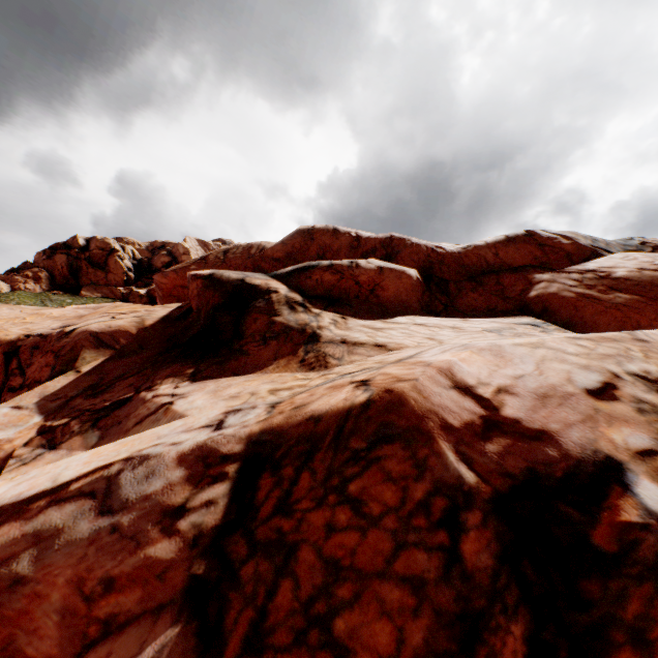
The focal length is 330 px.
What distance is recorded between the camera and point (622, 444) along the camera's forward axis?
392 cm

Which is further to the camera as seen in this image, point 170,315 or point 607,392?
point 170,315

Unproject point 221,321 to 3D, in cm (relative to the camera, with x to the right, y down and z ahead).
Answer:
(-443, -32, 1369)

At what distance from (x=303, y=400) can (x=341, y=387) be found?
780mm

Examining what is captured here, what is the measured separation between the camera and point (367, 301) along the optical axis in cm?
1539

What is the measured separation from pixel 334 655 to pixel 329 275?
1333 cm

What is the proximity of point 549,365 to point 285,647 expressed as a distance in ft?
17.2

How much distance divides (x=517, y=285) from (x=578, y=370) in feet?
38.7

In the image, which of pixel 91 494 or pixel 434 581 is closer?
pixel 434 581

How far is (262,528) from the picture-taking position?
4.30m

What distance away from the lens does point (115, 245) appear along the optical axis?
65677 mm

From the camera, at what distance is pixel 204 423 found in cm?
671

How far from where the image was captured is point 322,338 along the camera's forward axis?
10891 mm

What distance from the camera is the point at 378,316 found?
1410cm

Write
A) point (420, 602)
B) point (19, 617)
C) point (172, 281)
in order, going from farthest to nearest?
point (172, 281)
point (19, 617)
point (420, 602)

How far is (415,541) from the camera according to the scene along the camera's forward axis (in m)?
3.40

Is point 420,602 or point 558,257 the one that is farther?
point 558,257

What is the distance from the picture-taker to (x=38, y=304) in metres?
51.2

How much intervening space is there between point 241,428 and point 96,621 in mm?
2870

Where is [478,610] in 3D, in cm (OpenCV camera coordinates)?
(139, 262, 308)

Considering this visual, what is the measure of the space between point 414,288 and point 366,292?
2389mm

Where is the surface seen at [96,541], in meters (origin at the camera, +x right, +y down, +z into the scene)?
(-3.03, 2.77, 4.32)

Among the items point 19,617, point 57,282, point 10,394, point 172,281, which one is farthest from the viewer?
point 57,282
